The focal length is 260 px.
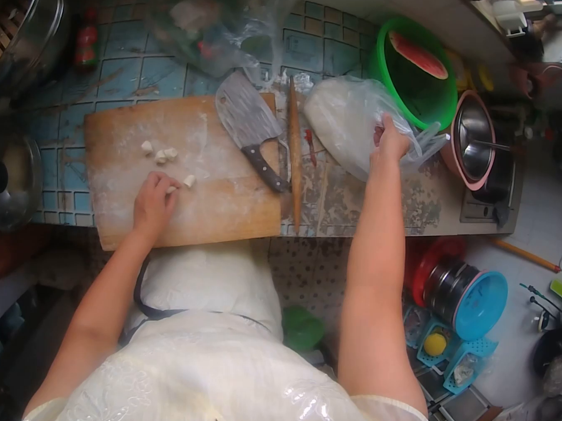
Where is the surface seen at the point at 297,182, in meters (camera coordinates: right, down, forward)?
(0.035, -0.058, 0.539)

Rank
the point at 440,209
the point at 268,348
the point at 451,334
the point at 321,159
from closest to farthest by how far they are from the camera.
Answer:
the point at 268,348 < the point at 321,159 < the point at 440,209 < the point at 451,334

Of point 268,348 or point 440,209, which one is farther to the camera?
point 440,209

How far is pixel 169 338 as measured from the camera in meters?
0.234

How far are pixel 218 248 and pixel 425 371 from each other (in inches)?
59.12

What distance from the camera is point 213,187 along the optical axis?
492 mm

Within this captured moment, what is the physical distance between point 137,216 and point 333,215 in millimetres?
429

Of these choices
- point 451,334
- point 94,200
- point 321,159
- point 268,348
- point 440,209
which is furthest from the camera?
point 451,334

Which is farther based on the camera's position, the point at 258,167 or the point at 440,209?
the point at 440,209

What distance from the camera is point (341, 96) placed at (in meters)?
0.485

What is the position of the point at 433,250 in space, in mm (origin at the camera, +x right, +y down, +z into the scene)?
(801, 202, 1150)

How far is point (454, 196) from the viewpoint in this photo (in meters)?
0.733

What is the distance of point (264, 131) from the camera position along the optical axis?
1.569ft

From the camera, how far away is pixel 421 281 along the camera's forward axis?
46.55 inches

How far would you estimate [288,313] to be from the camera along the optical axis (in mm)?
1544

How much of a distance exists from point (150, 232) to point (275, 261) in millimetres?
1097

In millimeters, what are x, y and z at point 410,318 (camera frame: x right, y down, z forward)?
(862, 695, 1415)

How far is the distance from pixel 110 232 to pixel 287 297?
1.255 m

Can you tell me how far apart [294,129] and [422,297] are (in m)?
1.210

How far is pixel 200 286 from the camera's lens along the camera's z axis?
43.1 centimetres

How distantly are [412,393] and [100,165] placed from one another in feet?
2.035

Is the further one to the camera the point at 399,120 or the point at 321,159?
the point at 321,159

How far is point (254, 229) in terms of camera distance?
0.533m
